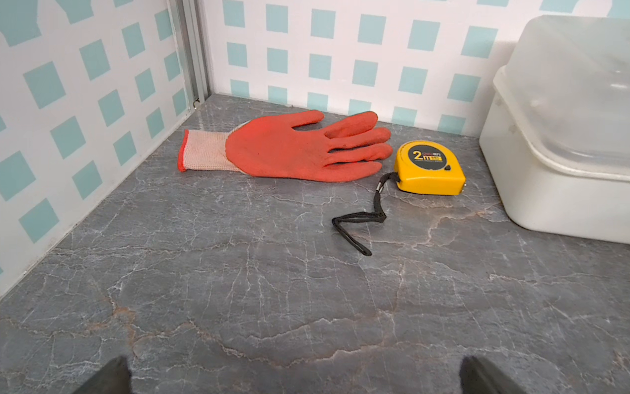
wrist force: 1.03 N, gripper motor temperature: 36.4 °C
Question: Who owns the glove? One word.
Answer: Unknown

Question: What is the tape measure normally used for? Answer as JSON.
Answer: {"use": "measuring lengths"}

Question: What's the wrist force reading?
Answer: The wrist force reads 1.03 N.

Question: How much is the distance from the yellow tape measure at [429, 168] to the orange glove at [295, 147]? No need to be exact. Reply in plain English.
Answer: Looks like 13 cm.

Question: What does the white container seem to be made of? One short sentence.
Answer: It seems to be made of plastic.

